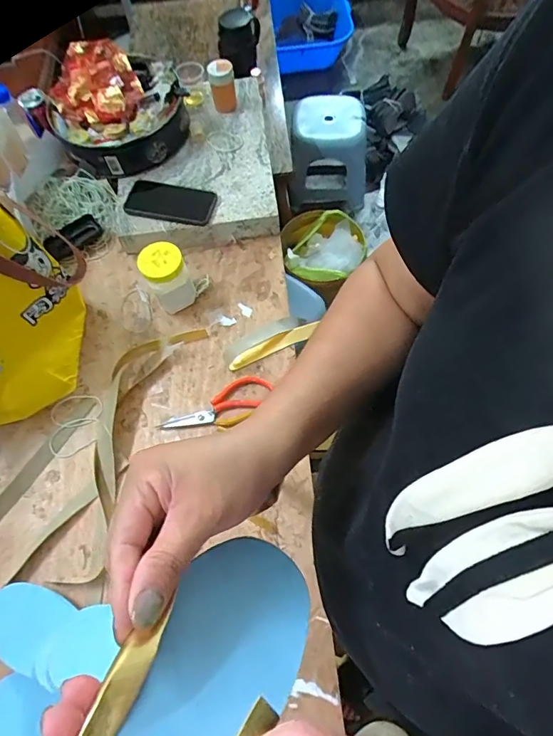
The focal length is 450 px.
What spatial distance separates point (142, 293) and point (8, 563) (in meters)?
0.47

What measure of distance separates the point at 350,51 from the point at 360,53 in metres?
0.05

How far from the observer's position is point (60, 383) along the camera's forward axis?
0.71 meters

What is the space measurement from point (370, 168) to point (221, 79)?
3.161 ft

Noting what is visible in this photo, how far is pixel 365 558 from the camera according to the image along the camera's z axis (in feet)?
0.94

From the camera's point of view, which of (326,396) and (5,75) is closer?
(326,396)

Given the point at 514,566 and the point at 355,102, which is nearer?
the point at 514,566

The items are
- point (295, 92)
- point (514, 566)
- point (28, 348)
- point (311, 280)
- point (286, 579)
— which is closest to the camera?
point (514, 566)

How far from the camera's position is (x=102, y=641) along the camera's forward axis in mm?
575

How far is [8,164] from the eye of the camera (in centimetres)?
92.9

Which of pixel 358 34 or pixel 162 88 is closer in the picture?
pixel 162 88

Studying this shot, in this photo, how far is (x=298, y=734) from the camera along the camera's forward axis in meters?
0.20

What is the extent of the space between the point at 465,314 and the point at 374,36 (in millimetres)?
2574

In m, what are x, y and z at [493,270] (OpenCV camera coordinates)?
(0.096, -0.043, 0.198)

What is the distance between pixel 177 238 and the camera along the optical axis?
0.83 meters

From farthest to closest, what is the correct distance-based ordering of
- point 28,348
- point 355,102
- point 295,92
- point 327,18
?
point 327,18
point 295,92
point 355,102
point 28,348

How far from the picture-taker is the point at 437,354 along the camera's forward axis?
21.7cm

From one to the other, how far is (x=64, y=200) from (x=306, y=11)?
182.1 centimetres

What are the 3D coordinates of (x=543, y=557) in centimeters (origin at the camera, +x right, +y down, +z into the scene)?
(9.6, 6.9, 16.2)

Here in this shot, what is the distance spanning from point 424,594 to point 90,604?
0.55 metres

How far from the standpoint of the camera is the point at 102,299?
0.82 metres

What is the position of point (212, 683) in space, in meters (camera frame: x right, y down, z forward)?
(-0.032, 0.158, 0.224)

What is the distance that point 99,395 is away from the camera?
75.1 cm
